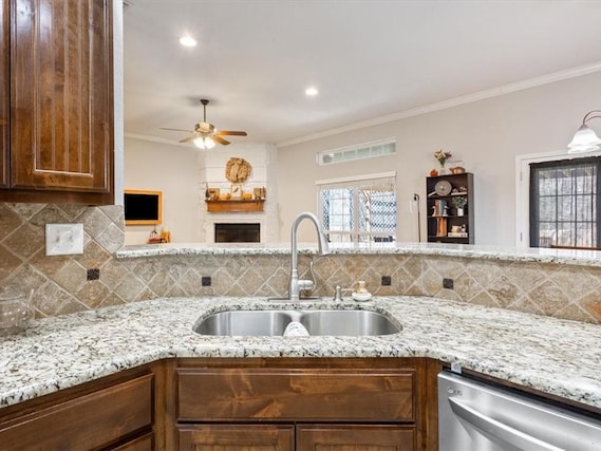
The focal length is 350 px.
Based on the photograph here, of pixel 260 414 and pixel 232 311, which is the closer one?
pixel 260 414

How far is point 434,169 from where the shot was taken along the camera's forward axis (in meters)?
5.00

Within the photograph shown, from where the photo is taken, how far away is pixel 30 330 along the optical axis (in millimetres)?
1239

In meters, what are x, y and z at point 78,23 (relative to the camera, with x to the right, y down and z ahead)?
(-0.78, -0.71, 1.22)

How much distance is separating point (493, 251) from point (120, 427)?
159 cm

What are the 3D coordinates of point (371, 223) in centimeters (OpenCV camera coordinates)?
(119, -3, 593)

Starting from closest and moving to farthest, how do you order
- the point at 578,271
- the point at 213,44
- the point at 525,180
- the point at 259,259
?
the point at 578,271 → the point at 259,259 → the point at 213,44 → the point at 525,180

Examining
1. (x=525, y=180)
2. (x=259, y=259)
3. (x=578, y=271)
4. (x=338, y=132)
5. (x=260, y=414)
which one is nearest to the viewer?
(x=260, y=414)

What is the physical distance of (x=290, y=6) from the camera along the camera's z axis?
268 cm

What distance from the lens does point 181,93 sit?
444cm

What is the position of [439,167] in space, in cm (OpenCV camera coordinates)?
(198, -82, 501)

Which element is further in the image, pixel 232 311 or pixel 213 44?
pixel 213 44

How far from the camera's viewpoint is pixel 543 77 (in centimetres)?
404

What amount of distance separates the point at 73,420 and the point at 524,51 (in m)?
4.34

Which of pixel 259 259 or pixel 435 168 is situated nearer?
pixel 259 259

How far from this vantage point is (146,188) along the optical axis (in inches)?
256

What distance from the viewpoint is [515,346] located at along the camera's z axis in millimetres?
1095

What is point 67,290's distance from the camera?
57.8 inches

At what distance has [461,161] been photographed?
4.78 meters

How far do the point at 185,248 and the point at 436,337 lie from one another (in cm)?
123

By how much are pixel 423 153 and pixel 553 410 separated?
15.4 ft

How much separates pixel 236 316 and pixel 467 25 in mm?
3003

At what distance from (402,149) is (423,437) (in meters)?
4.82
